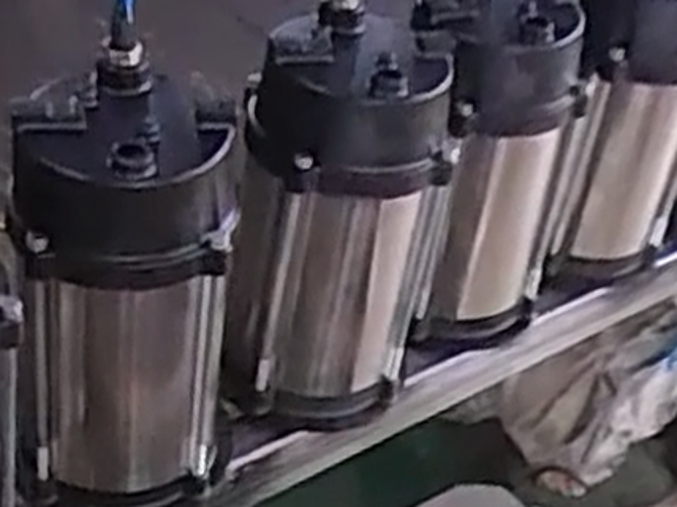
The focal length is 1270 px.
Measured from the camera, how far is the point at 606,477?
1741 millimetres

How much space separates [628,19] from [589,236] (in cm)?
18.6

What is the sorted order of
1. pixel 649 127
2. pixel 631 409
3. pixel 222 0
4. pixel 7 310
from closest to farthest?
pixel 7 310
pixel 649 127
pixel 222 0
pixel 631 409

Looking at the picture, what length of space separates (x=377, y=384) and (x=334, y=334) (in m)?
0.056

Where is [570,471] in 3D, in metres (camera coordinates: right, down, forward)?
(0.319, 0.301, 1.766)

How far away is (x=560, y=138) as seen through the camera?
842mm

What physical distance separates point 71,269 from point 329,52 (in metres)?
0.205

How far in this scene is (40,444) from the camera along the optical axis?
73.8 centimetres

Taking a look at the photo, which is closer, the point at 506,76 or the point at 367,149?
the point at 367,149

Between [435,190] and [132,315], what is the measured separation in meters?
0.210

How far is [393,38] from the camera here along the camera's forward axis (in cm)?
75.0

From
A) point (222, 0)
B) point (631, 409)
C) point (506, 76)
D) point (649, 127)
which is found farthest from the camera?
point (631, 409)

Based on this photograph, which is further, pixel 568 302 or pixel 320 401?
pixel 568 302

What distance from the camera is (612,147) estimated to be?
95.2 centimetres

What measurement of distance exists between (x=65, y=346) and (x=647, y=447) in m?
1.183

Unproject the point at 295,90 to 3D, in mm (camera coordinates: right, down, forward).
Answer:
(-25, -93, 720)

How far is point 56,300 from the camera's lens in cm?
65.2

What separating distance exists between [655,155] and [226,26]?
1.350 ft

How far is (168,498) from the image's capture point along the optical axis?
2.490 feet

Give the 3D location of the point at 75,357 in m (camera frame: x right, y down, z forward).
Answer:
(-0.144, 0.057, 0.688)

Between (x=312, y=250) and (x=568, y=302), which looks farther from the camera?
(x=568, y=302)

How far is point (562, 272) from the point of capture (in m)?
0.993

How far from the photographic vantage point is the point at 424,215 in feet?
2.558
